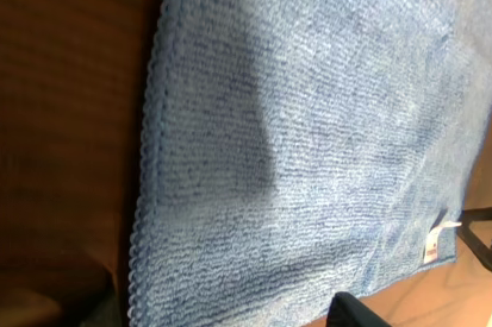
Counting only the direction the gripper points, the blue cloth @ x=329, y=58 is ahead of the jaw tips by 6.1 centimetres.
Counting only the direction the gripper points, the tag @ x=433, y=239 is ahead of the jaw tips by 16.2 centimetres.
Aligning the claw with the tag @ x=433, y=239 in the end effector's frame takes 15.7 centimetres to the right and 9.6 centimetres down.
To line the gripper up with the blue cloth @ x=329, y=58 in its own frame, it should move 3.7 centimetres to the right and 5.0 centimetres up.
